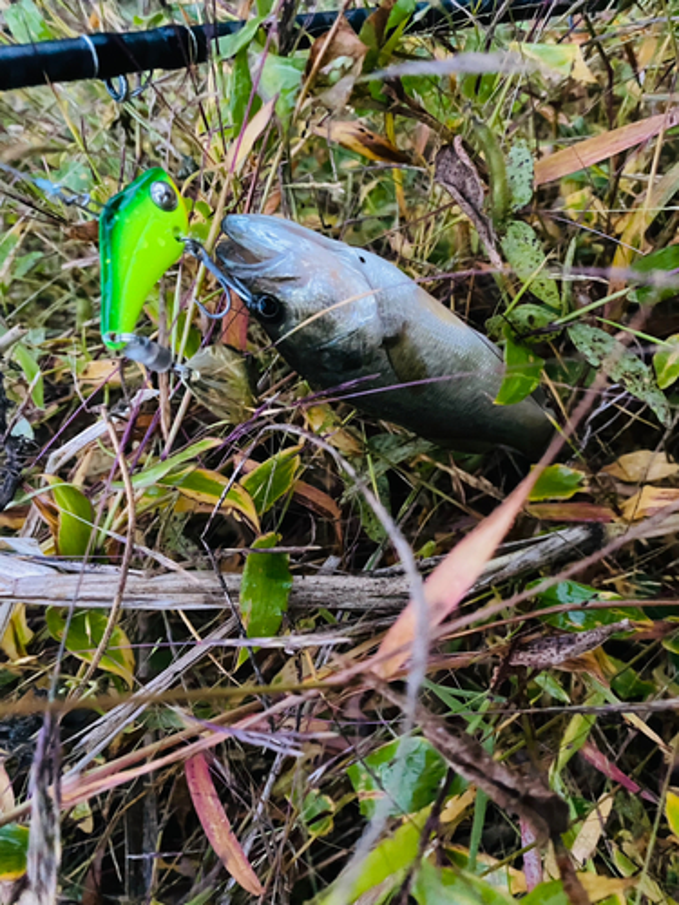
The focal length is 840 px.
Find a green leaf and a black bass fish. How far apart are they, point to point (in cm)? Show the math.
Green leaf: at (265, 589), depth ≈ 28.8 cm
Black bass fish: at (375, 337), depth ≈ 30.7 cm
Difference across the image ≈ 9.7 cm
Depth difference = 30.7 − 28.8 = 1.9 cm
Total distance = √(difference across the image² + depth difference²) = √(9.7² + 1.9²) = 9.9 cm
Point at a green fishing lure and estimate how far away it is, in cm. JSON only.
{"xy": [138, 248], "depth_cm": 28.0}
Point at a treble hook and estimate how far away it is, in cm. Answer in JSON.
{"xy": [219, 277], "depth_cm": 30.3}
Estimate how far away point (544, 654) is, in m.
0.27
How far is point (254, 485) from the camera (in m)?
0.30
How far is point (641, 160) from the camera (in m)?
0.35
